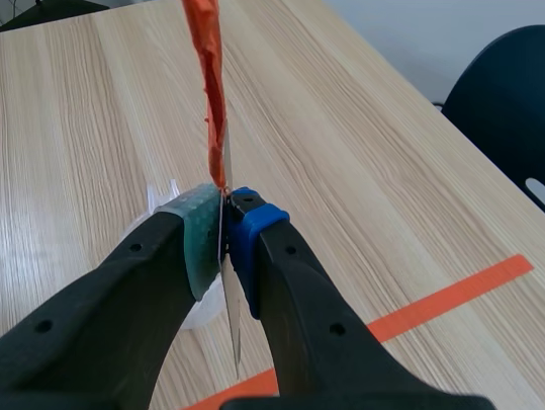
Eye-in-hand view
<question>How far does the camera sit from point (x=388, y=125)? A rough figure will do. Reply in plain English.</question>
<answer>Point (x=388, y=125) appears at a camera distance of 0.52 m.</answer>
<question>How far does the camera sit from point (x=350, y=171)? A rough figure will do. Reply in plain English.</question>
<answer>Point (x=350, y=171) appears at a camera distance of 0.48 m.</answer>
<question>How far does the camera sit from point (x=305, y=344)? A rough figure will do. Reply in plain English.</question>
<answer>Point (x=305, y=344) appears at a camera distance of 0.07 m.</answer>
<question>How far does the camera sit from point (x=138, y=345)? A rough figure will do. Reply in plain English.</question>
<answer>Point (x=138, y=345) appears at a camera distance of 0.08 m.</answer>
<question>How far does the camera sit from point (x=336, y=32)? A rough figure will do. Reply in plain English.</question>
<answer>Point (x=336, y=32) appears at a camera distance of 0.64 m.</answer>
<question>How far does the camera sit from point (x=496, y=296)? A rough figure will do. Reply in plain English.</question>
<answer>Point (x=496, y=296) appears at a camera distance of 0.39 m.</answer>
